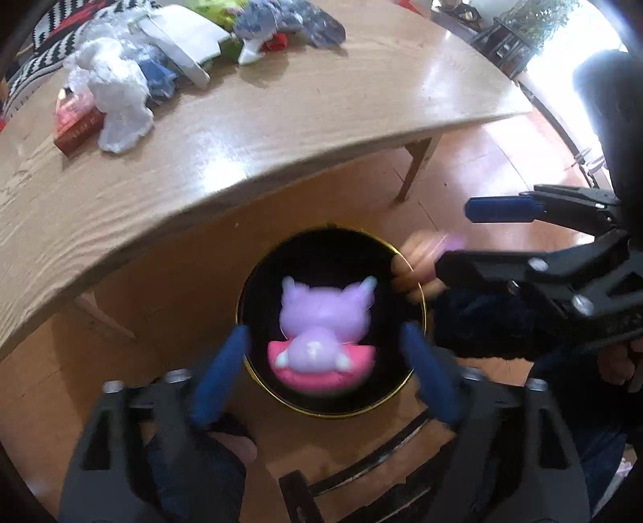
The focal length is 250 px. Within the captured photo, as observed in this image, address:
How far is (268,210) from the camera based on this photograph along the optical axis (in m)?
0.579

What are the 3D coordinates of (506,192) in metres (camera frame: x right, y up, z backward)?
(0.786, 0.294, -0.811)

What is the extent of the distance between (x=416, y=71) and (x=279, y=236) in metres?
0.453

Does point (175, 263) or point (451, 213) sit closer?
point (175, 263)

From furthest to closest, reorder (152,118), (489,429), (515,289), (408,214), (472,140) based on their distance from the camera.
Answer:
(472,140) > (408,214) > (152,118) > (515,289) > (489,429)

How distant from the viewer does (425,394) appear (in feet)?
0.264

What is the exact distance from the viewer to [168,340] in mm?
443

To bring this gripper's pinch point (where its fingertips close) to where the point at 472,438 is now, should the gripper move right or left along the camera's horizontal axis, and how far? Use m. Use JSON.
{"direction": "right", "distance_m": 0.043}

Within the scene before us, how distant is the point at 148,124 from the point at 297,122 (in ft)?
0.292

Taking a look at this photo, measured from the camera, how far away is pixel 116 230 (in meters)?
0.080

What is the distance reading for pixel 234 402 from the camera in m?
0.432

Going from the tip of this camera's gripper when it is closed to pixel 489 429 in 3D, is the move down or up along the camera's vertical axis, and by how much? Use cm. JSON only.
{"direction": "down", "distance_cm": 1.7}

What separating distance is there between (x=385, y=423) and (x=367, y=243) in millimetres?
433

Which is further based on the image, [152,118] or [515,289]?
[152,118]

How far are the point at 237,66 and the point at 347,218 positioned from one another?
0.499m

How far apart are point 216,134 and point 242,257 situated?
0.449 meters

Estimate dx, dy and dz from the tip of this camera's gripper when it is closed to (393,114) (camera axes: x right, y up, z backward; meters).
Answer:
(0.045, 0.128, -0.003)

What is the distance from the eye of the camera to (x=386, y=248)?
313 millimetres

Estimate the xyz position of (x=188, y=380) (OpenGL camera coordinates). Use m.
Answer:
(-0.045, -0.041, -0.068)

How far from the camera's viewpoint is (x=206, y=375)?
0.239ft

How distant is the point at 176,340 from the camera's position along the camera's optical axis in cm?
44.6

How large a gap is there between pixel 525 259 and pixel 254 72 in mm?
185

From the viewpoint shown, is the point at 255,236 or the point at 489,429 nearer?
the point at 489,429

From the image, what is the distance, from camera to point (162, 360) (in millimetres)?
425

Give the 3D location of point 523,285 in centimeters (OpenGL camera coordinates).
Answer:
(7.4, -0.9, -6.8)

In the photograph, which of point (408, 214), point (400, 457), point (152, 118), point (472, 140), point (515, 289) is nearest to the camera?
point (515, 289)

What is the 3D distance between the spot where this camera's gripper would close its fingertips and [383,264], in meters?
0.231
